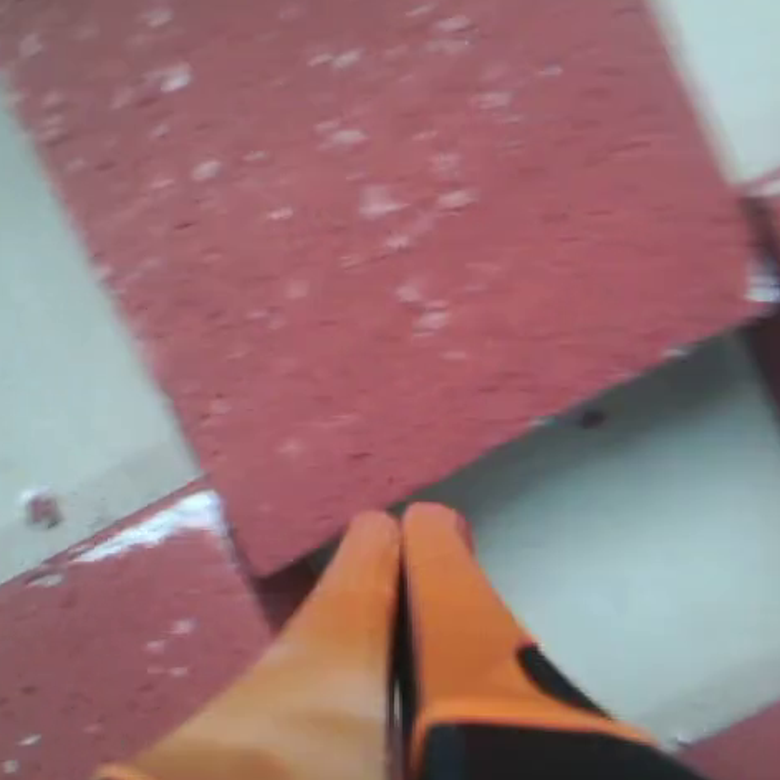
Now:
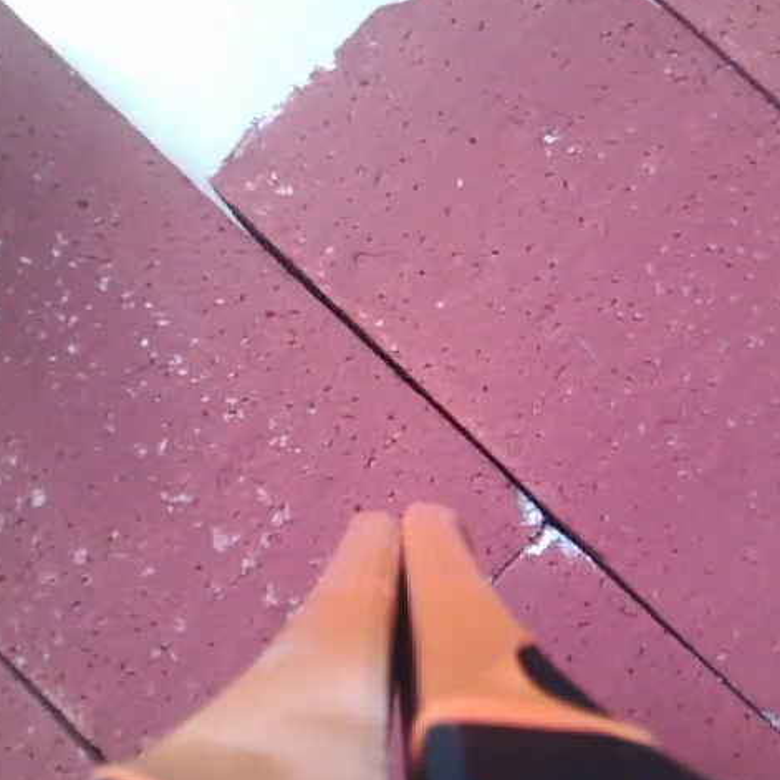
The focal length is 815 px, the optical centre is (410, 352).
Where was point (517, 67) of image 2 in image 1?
out of view
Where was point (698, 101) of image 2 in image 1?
out of view
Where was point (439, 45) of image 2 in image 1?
out of view
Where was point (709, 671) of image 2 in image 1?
out of view
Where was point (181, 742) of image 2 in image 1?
on the gripper
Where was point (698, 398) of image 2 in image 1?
out of view
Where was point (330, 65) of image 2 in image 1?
out of view
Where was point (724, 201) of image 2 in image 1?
out of view
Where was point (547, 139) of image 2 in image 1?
out of view
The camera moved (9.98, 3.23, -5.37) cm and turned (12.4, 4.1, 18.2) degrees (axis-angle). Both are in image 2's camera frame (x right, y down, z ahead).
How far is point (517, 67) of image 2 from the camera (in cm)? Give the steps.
Same point in image 1: out of view, so can't triangulate
Depth by eye ≈ 22.2 cm
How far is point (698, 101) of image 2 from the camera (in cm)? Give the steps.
Same point in image 1: out of view, so can't triangulate
Depth by eye ≈ 21.9 cm
